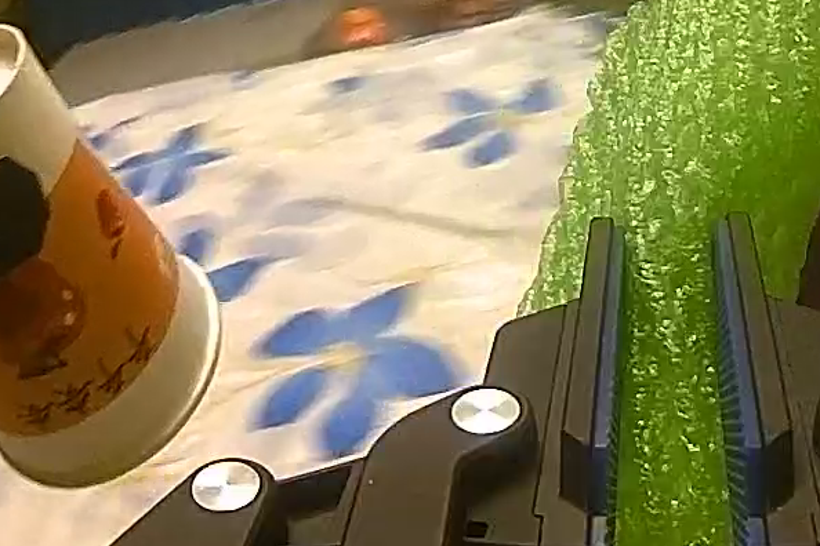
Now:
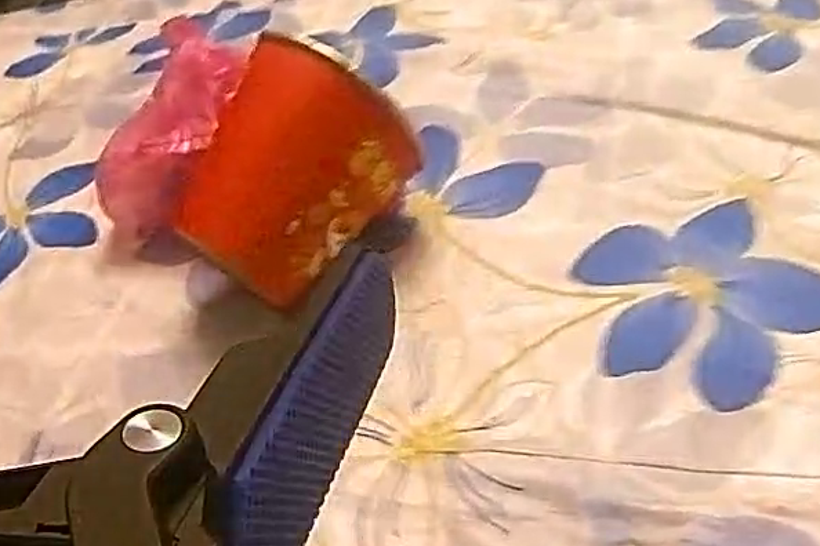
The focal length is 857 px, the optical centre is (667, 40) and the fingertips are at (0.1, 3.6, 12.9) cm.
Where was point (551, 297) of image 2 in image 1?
[236, 368]
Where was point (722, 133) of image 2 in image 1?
[416, 226]
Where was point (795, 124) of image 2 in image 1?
[479, 215]
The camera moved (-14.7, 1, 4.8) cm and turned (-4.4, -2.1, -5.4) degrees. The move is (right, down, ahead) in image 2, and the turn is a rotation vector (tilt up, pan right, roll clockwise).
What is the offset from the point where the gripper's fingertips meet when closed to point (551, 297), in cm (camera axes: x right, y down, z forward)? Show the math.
Match in image 1: (236, 368)
Lens distortion: too large to triangulate
Depth ~ 28.8 cm
Right of the camera ~ -4.0 cm
Down from the camera ~ 9.0 cm
Offset = (right, down, depth) - fingertips = (-4.0, 9.0, 28.8) - (0.1, 3.6, 12.9) = (-4.1, 5.4, 15.9) cm
Between the fingers? no
